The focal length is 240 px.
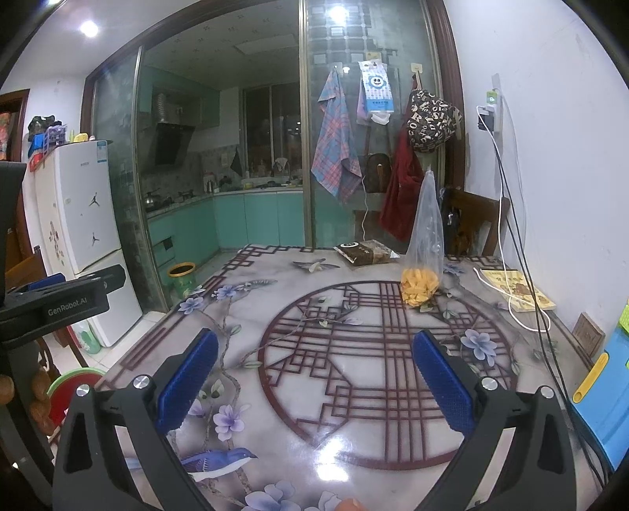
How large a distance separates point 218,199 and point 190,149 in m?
0.997

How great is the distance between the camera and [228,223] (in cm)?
280.0

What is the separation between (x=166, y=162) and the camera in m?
2.228

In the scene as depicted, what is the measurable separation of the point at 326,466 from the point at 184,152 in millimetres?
3241

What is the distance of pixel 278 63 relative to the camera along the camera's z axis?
82.91 inches

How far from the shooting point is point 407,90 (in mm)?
881

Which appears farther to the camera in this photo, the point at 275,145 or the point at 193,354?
the point at 275,145

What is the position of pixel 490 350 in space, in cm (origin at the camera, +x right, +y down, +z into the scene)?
(29.5, 14.3, 30.9)

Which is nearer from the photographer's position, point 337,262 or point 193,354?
point 193,354

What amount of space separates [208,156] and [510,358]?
3.690m

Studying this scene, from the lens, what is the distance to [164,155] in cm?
214.2

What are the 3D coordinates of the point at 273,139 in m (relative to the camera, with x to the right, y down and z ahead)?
(-0.564, -1.680, 2.895)

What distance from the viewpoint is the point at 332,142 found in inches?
39.14

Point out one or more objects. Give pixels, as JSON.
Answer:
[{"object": "white cable", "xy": [507, 291]}]

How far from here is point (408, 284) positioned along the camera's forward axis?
482mm

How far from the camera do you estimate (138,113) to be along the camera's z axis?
3.678 ft

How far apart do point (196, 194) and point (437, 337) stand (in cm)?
305.9

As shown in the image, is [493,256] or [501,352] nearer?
[501,352]
